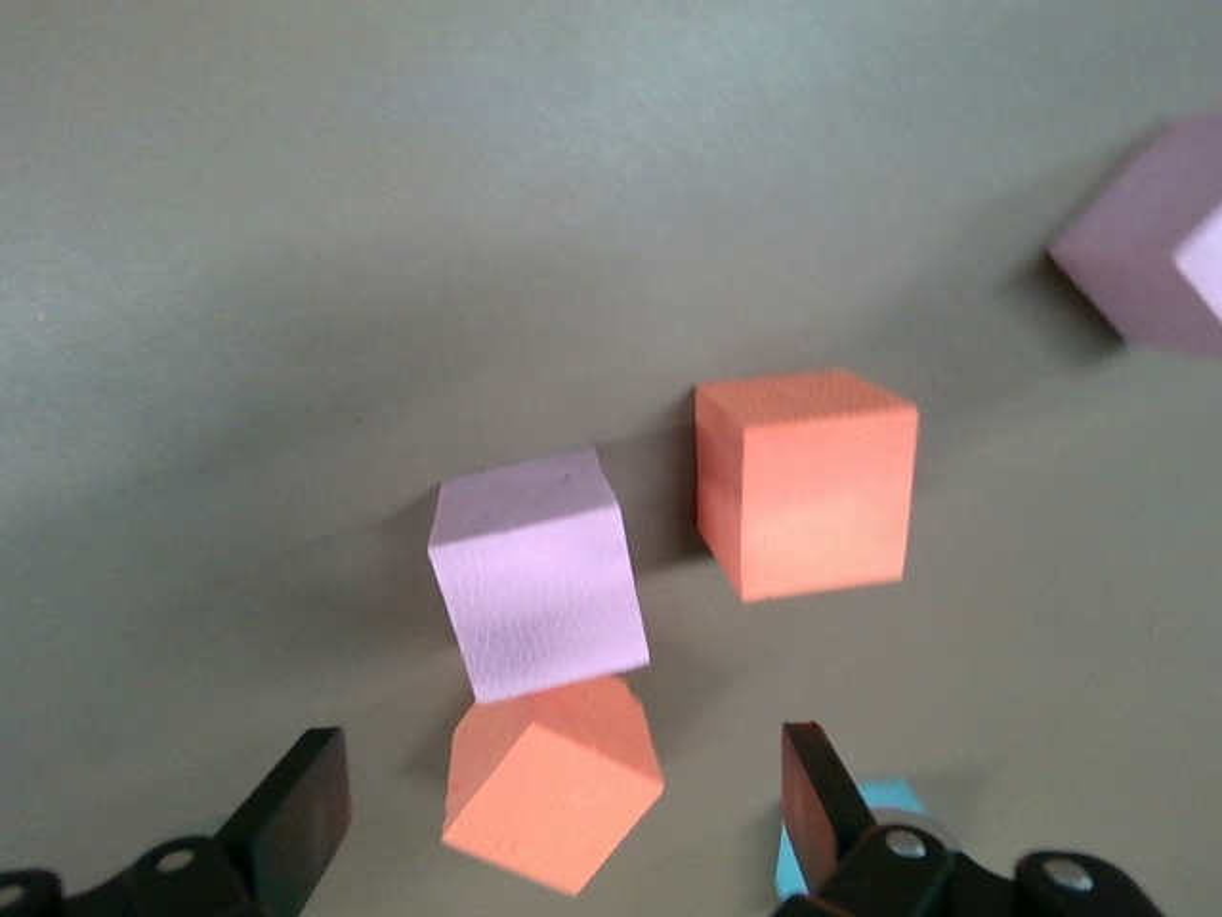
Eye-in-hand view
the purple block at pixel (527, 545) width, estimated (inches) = 2.3
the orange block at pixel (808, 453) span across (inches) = 3.1
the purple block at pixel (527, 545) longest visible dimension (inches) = 3.3
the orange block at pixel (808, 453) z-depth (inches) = 9.4
